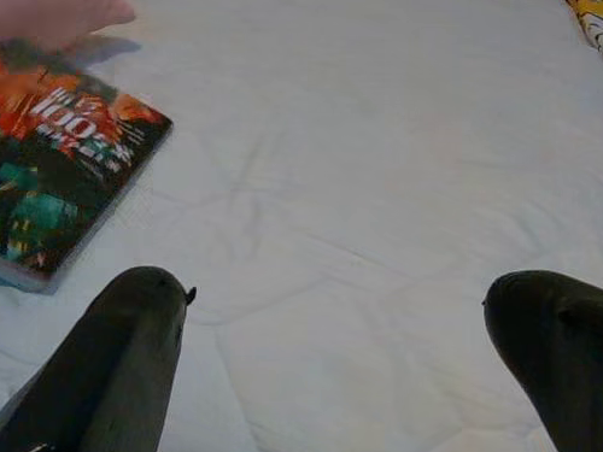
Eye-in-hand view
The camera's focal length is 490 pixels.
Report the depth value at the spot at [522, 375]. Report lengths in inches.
3.6 in or so.

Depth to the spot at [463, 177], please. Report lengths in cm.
About 46.4 cm.

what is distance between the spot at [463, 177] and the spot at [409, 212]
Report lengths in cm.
Just about 8.8 cm.

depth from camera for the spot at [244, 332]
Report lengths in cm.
It's about 30.2 cm away.

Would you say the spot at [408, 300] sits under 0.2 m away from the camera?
no

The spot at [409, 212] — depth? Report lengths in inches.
I'd say 16.2 in.

